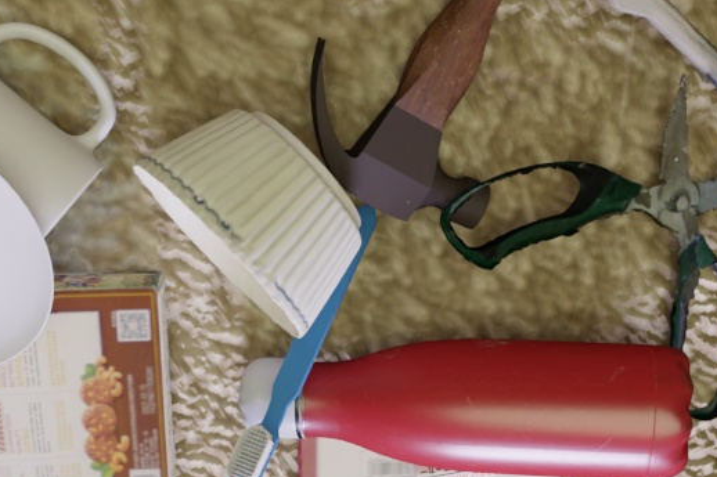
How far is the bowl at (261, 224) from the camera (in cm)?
62.4
